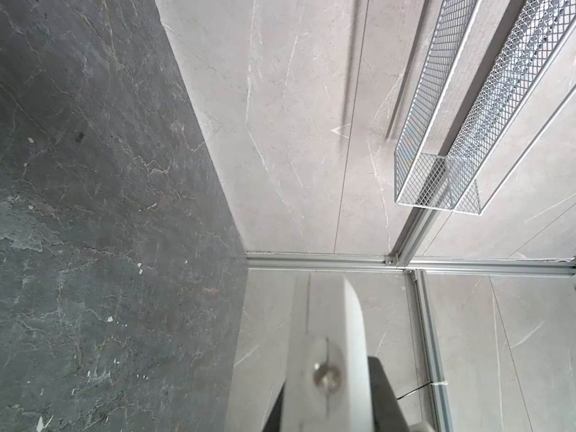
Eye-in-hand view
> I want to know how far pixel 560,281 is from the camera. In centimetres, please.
~80.2cm
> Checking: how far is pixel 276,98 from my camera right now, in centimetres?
~44.9cm
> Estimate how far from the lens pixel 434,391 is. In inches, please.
~26.9in
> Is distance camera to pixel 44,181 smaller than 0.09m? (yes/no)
no
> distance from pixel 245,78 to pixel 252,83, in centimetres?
~1.1cm
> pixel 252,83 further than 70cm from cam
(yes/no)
no
